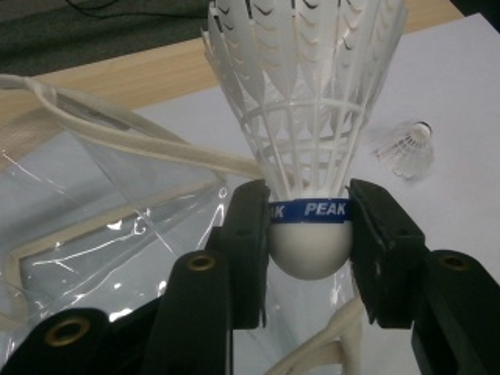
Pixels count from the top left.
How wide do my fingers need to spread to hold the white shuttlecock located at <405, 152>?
0.071 meters.
